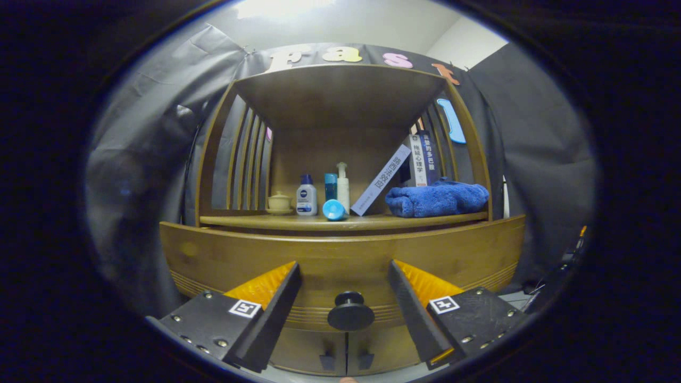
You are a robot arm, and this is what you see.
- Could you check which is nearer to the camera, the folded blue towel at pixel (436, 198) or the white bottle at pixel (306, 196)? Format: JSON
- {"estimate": "folded blue towel"}
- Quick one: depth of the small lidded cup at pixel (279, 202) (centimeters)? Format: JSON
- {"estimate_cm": 50.1}
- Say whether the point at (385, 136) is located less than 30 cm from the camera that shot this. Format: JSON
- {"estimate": false}
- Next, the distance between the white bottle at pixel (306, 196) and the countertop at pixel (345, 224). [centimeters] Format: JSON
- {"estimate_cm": 30.2}
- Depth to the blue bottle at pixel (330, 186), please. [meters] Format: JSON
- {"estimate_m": 0.532}
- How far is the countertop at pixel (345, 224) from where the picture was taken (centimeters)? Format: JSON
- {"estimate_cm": 23.9}
